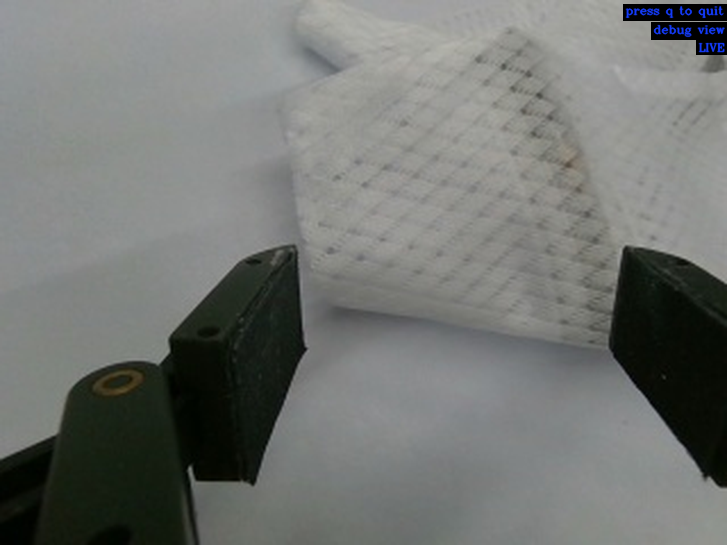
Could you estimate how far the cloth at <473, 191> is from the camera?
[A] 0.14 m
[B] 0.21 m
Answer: A
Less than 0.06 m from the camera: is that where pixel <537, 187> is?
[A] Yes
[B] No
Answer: B
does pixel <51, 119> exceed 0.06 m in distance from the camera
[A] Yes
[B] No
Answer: A
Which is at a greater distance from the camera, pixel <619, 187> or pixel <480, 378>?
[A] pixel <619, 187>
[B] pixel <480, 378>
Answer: A
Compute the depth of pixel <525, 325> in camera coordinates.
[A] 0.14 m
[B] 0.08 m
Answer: A
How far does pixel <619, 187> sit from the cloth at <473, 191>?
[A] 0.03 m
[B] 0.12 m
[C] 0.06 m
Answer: C
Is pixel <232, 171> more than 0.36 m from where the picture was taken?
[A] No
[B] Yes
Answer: A
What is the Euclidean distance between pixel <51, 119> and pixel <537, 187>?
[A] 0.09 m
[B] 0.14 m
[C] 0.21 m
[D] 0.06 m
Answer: B
